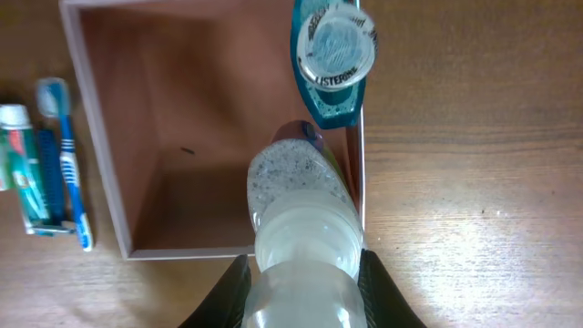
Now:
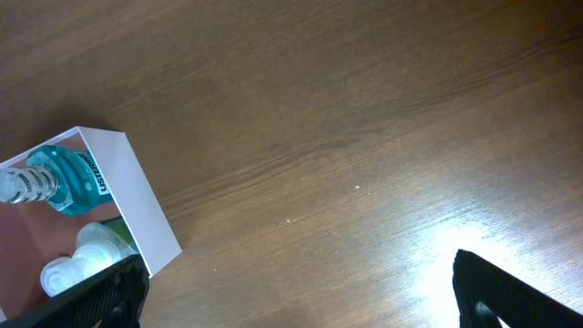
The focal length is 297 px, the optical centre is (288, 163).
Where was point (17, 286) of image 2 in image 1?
[138, 180]
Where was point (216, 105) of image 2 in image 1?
[491, 18]
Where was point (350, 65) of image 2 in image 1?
out of view
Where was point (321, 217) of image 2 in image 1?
[539, 222]
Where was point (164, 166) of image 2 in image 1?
[374, 81]
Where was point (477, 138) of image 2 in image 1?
out of view
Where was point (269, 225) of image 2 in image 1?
[472, 209]
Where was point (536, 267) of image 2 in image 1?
out of view
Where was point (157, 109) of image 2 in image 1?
out of view
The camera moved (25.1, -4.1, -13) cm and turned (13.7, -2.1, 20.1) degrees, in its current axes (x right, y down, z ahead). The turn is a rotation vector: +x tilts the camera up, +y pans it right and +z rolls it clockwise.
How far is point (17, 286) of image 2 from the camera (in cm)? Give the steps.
In image 1: (138, 180)
Lens distortion: small
With the camera's turn undone = (138, 180) rotated by (-13.7, 2.1, -20.1) degrees = (170, 304)
Shift in x = 170 - 17 = 153 px
Pixels from centre = 170 - 288 = -118 px
Depth = (focal length · move right - pixels from centre · move ahead) / shift = (297 · 25.1 - (-118) · (-13)) / 153 = (7454.7 - 1534) / 153 = 5920.7 / 153 = 38.7 cm
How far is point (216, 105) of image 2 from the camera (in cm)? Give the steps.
In image 1: (491, 18)
Lens distortion: small
With the camera's turn undone = (491, 18) rotated by (-13.7, 2.1, -20.1) degrees = (439, 39)
Shift in x = 439 - 216 = 223 px
Pixels from centre = 439 - 288 = 151 px
Depth = (focal length · move right - pixels from centre · move ahead) / shift = (297 · 25.1 - 151 · (-13)) / 223 = (7454.7 - (-1963)) / 223 = 9417.7 / 223 = 42.2 cm
